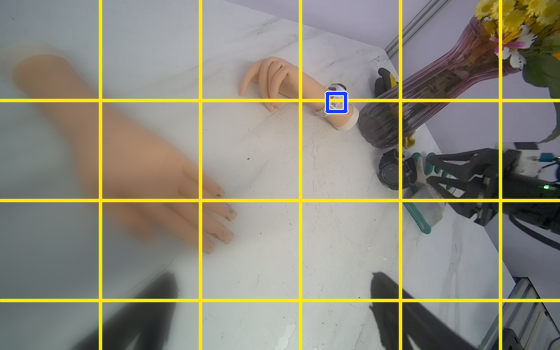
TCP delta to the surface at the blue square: right 10.0 cm; up 3.9 cm; forward 27.7 cm
